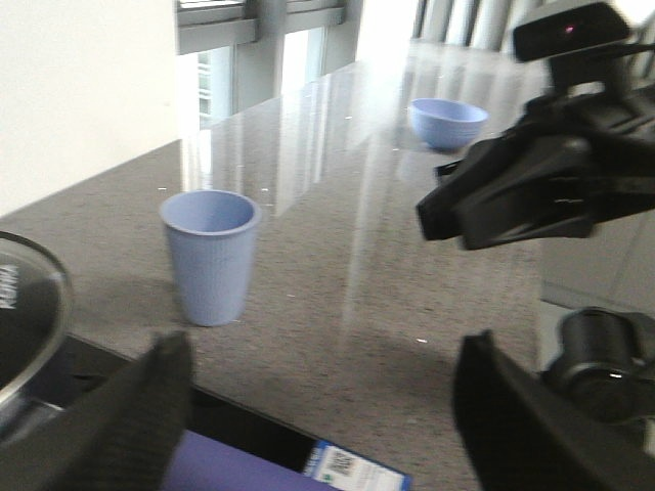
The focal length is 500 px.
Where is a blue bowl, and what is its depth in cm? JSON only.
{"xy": [447, 122], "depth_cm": 93.2}
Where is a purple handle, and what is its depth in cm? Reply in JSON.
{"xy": [236, 474], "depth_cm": 26.5}
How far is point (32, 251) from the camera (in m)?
0.27
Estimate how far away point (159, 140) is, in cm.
82.6
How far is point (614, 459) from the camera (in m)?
0.07
